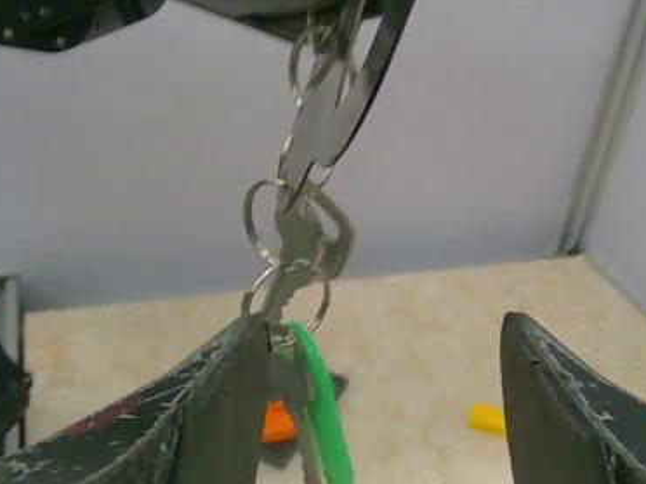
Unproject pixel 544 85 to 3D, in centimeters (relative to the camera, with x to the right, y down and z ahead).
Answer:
(28.1, -19.8, 92.0)

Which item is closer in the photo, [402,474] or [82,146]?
[402,474]

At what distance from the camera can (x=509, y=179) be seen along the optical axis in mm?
983

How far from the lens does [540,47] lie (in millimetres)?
888

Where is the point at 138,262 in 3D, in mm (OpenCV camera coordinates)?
(-206, 23, 880)

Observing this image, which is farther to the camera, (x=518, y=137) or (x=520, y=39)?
(x=518, y=137)

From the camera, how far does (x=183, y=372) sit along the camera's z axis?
113 millimetres

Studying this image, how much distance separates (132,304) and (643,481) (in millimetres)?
797

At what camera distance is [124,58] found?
2.469 feet

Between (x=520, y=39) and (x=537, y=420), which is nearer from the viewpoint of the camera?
(x=537, y=420)

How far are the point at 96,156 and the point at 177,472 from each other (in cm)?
75.4

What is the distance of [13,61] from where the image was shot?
0.724 m

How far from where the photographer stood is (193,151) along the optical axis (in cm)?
82.7

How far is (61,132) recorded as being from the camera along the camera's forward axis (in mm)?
776

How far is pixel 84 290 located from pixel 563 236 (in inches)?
25.52

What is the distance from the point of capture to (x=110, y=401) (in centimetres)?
70.4

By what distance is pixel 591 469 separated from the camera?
7.7 centimetres

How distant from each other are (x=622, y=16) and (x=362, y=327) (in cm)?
50.6

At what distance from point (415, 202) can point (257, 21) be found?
2.445 ft

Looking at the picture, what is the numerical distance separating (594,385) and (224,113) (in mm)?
742

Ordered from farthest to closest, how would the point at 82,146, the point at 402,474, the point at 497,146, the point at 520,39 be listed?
1. the point at 497,146
2. the point at 520,39
3. the point at 82,146
4. the point at 402,474

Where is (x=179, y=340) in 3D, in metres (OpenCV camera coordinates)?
(-0.142, 0.100, 0.785)

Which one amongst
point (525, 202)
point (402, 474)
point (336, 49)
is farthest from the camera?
point (525, 202)
